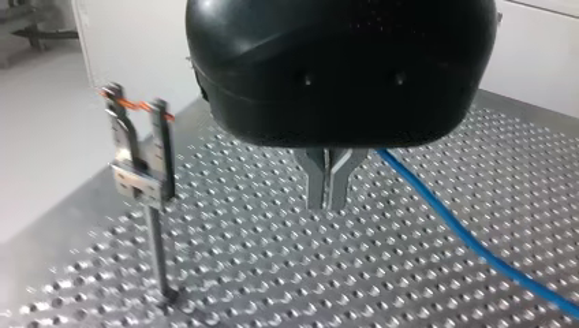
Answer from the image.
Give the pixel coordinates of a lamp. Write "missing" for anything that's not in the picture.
missing
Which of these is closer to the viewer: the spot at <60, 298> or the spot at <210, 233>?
The spot at <60, 298>.
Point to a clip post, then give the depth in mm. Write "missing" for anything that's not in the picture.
<141, 167>, 225 mm
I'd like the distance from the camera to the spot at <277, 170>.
432 mm.
